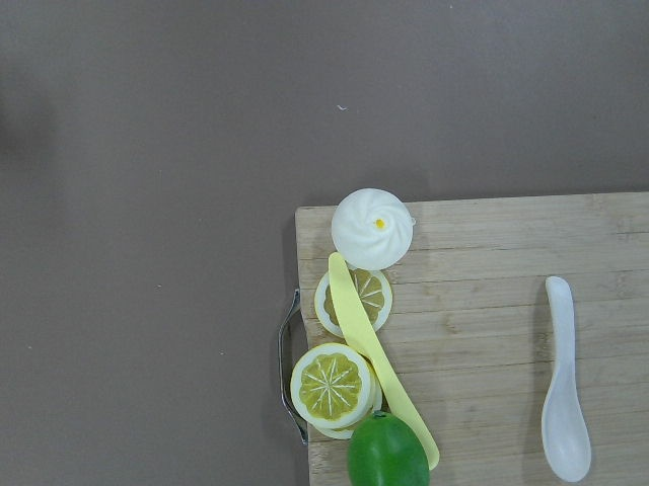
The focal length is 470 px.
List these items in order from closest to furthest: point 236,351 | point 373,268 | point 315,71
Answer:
1. point 373,268
2. point 236,351
3. point 315,71

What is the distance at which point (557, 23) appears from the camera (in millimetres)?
409

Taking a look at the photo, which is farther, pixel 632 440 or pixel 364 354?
pixel 632 440

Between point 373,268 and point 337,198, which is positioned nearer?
point 373,268

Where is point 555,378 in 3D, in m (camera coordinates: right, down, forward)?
(0.173, 0.100, 0.355)

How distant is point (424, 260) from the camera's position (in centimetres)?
36.6

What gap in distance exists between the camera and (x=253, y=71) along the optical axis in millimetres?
379

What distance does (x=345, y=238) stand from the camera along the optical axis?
0.33 metres

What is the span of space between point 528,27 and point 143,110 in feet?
1.08

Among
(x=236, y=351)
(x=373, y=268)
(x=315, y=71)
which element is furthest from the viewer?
(x=315, y=71)

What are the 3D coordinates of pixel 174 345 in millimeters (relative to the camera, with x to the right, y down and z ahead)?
(-113, 76, 356)

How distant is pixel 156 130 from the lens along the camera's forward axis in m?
0.37

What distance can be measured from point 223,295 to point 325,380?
101mm

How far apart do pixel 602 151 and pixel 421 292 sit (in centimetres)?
20.5

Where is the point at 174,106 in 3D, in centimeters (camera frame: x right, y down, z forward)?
(-11.8, -10.9, 37.1)

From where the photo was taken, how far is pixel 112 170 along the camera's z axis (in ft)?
1.19

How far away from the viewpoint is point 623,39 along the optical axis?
413 millimetres

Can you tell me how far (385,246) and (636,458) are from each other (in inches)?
10.53

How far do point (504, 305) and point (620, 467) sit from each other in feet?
0.52

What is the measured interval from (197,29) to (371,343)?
0.28 meters

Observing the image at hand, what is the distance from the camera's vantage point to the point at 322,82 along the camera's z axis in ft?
1.26

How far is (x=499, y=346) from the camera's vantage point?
36.6 cm

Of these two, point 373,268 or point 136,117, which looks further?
point 136,117
